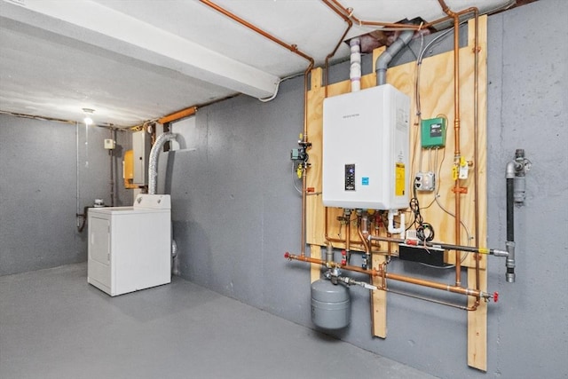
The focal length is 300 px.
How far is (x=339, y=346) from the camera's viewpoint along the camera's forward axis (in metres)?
2.31

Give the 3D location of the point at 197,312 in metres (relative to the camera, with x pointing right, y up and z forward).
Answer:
(-0.84, -1.20, 2.93)

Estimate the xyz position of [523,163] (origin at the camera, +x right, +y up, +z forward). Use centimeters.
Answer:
(127, 14, 160)

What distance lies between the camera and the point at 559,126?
1.54m

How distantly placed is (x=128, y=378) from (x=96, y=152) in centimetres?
410

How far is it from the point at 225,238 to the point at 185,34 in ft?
6.88

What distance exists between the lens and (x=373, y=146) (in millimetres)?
1808

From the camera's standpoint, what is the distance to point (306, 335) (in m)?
2.48

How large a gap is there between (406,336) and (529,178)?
1244 mm

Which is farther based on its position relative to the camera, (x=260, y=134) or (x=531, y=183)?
(x=260, y=134)

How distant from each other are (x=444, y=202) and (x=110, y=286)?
3.41m

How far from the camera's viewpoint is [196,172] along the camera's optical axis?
3.81m

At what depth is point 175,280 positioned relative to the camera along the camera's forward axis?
3959mm

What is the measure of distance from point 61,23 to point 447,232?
8.15 ft

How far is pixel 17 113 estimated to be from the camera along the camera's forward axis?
13.5 feet

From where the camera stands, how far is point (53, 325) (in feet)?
8.61

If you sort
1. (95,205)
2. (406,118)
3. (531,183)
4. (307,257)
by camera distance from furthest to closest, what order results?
(95,205), (307,257), (406,118), (531,183)

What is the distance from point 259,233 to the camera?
303 centimetres

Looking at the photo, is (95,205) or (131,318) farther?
(95,205)

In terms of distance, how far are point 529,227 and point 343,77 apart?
1584mm

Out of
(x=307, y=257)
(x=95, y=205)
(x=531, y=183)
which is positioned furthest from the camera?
(x=95, y=205)

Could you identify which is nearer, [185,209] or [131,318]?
[131,318]

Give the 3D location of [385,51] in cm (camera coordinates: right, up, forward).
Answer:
(69, 93, 204)
